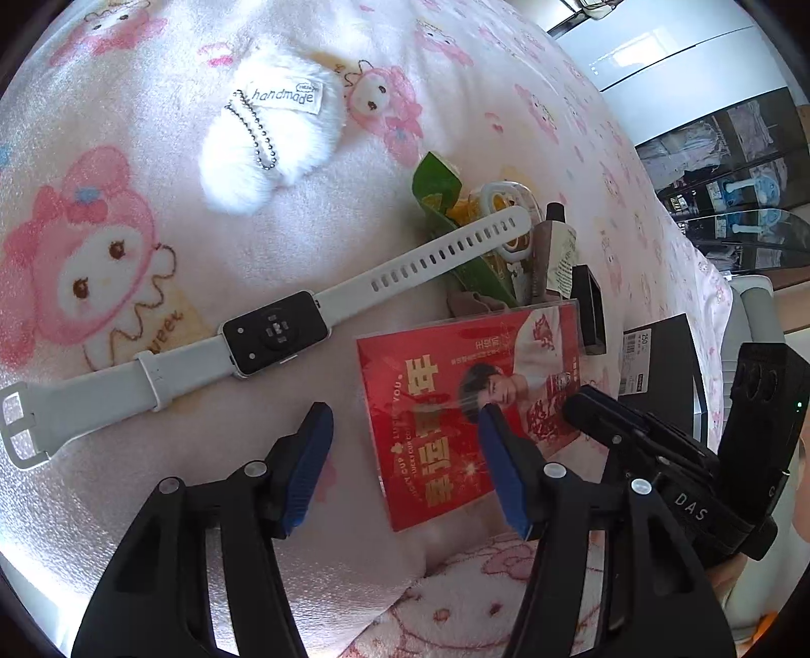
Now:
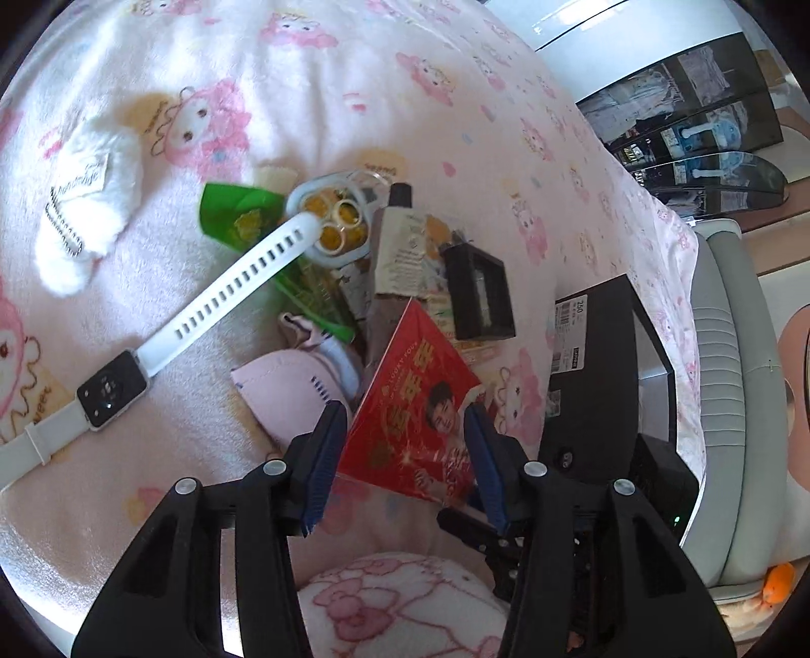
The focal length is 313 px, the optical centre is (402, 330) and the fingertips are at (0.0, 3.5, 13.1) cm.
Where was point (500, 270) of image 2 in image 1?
[599, 294]
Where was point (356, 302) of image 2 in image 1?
[520, 296]
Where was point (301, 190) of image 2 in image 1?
[489, 187]
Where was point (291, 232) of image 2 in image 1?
[506, 218]
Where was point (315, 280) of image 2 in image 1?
[499, 267]
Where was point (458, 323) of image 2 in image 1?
[583, 330]
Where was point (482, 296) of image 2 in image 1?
[593, 312]
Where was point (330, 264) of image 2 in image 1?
[508, 257]
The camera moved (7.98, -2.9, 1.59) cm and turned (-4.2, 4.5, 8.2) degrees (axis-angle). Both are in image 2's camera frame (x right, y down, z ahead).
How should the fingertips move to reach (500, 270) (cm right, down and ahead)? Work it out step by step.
Same point in image 1: (599, 294)
Lens distortion: too large to triangulate
Depth by eye ≈ 26.0 cm
Right of the camera ≈ 8.6 cm
Down from the camera ≈ -5.2 cm
From the fingertips = (right, down, depth) - fingertips = (8.6, -5.2, 26.0) - (0.0, 3.5, 13.1) = (8.6, -8.7, 12.9) cm
Between the fingers? no
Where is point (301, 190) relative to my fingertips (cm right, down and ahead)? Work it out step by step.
Same point in image 1: (489, 187)
Lens distortion: too large to triangulate
Depth by eye ≈ 15.0 cm
Right of the camera ≈ -5.4 cm
Down from the camera ≈ -7.6 cm
From the fingertips = (right, down, depth) - fingertips = (-5.4, -7.6, 15.0) - (0.0, 3.5, 13.1) = (-5.4, -11.1, 1.9) cm
Between the fingers? no
